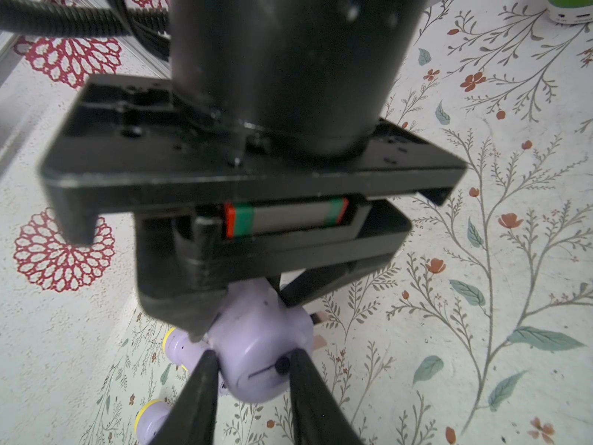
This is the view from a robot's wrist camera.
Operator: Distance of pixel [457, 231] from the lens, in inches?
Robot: Roughly 8.8 inches from the viewpoint.
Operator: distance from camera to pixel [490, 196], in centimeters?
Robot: Depth: 22.0 centimeters.
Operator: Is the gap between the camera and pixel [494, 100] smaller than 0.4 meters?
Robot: yes
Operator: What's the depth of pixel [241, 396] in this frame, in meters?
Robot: I'd estimate 0.096 meters.
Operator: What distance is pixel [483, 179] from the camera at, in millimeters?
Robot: Its depth is about 227 millimeters.
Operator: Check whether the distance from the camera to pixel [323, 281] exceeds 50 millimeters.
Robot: yes
